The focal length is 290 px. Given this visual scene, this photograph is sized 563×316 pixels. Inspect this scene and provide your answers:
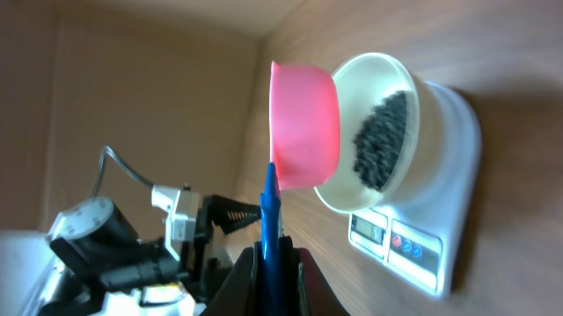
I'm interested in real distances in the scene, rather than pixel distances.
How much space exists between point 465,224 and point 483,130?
0.305ft

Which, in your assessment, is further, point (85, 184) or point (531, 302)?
point (85, 184)

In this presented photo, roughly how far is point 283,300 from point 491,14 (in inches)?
13.50

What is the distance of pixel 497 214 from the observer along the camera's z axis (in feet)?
0.83

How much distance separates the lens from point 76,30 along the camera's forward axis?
861 mm

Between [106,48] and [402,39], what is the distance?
2.929ft

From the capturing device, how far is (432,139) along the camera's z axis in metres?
0.25

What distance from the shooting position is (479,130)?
0.902 ft

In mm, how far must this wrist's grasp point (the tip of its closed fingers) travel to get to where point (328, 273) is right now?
415

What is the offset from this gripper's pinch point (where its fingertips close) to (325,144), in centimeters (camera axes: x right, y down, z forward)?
(2.2, -4.1, 4.1)

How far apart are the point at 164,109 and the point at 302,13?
54.6 cm

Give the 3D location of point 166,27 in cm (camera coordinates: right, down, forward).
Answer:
(-36.6, -42.6, 92.8)

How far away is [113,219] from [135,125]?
0.72m

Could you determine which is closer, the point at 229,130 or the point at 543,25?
the point at 543,25

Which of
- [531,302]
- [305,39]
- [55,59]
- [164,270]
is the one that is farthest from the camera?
[55,59]

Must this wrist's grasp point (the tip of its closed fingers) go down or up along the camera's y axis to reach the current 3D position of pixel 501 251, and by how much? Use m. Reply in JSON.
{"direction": "down", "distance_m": 0.047}

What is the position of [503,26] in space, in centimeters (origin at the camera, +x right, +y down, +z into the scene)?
(21.3, -12.4, 26.7)

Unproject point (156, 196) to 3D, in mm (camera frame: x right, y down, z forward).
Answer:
(-135, 43, 313)

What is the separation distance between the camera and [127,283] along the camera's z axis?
1.078 ft

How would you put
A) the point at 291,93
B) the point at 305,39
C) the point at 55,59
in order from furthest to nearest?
the point at 55,59 → the point at 305,39 → the point at 291,93

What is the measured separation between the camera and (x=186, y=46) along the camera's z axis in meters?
0.95

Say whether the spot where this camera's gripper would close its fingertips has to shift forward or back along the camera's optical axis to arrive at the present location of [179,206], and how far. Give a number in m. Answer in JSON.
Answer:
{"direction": "forward", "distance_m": 0.196}

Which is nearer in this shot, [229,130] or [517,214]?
[517,214]

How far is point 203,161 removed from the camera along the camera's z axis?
3.326 ft

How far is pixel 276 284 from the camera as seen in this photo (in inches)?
3.00

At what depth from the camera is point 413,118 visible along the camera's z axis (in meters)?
0.23

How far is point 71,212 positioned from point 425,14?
0.48 metres
